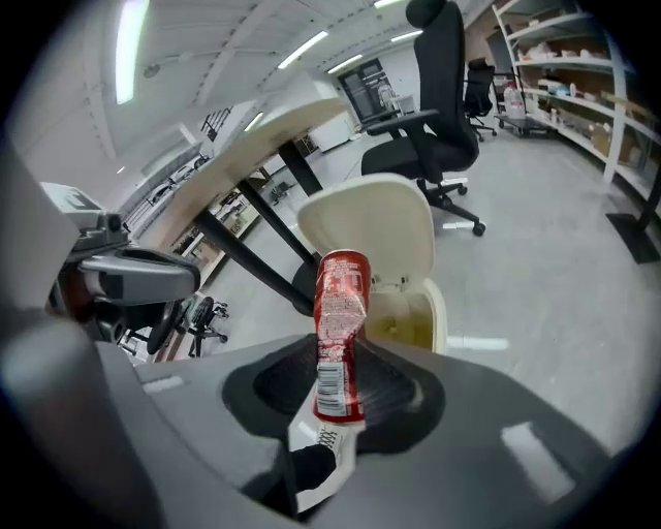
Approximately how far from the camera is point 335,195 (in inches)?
7.12

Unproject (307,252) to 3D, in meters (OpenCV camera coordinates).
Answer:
(-0.188, -0.029, 1.026)

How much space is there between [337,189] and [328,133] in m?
5.500

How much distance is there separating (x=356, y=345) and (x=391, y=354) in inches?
1.04

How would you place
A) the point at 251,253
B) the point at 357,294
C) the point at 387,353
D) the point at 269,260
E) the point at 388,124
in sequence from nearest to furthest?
the point at 387,353 < the point at 357,294 < the point at 388,124 < the point at 251,253 < the point at 269,260

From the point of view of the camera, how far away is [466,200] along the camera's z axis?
2.517ft

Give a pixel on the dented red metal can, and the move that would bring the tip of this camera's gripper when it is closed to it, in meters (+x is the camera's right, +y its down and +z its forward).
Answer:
(338, 334), offset (0.009, 0.001, -0.005)

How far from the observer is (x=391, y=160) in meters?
0.559

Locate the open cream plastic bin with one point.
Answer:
(439, 309)

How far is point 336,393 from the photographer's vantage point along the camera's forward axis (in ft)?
0.279

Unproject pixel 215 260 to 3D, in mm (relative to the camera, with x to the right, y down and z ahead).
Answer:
(-1876, 63, 2081)

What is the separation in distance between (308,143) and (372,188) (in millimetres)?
5542

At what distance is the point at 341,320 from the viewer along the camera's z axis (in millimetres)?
106

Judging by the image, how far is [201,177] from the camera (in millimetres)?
163

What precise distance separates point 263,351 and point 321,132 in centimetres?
570.7

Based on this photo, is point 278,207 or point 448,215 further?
point 278,207

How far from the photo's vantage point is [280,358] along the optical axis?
69mm

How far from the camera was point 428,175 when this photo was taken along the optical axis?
1.670ft
